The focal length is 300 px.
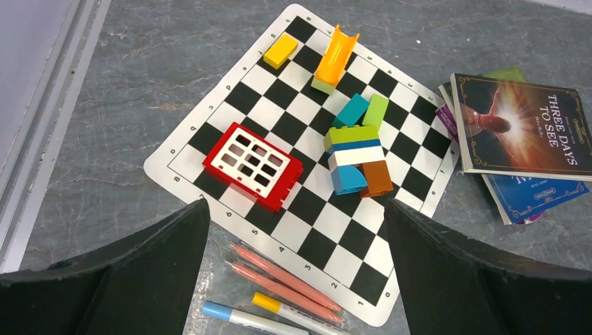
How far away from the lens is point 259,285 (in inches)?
13.17

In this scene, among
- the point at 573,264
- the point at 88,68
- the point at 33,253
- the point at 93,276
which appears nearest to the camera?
the point at 93,276

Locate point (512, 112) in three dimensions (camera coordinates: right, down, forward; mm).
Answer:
(296, -79, 419)

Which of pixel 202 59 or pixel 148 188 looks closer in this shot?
pixel 148 188

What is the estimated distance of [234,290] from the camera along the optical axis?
1.083 ft

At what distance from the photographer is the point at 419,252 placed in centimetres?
10.5

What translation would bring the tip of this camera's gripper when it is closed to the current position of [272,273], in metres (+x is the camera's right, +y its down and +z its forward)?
(-0.030, 0.098, 0.187)

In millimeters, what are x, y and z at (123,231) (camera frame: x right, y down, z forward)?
(-195, 69, 328)

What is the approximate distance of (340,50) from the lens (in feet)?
1.281

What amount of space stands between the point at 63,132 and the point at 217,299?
26.3cm

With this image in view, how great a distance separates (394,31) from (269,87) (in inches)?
9.35

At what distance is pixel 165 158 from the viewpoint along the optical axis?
36.0 cm

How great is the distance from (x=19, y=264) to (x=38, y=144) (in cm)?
13.2

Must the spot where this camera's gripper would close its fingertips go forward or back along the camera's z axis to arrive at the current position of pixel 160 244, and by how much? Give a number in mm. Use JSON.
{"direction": "back", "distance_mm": 54}

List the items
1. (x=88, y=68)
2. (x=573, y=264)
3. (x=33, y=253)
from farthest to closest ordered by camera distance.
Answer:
1. (x=573, y=264)
2. (x=88, y=68)
3. (x=33, y=253)

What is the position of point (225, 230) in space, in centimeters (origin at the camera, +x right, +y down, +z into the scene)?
(-8.7, 7.1, 34.7)

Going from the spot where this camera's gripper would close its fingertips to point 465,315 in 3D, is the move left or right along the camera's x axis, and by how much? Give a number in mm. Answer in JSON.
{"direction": "right", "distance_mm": 44}

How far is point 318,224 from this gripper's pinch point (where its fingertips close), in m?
0.226

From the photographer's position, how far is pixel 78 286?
0.198 feet

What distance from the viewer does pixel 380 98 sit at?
422 millimetres

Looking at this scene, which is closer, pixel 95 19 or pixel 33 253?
pixel 33 253

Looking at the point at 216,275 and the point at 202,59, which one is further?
the point at 202,59

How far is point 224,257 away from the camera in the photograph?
338 millimetres

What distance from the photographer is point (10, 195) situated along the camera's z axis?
32.2cm

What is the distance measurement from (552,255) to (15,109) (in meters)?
0.710

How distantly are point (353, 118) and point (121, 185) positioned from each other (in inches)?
11.48

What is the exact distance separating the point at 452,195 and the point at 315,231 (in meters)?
0.202
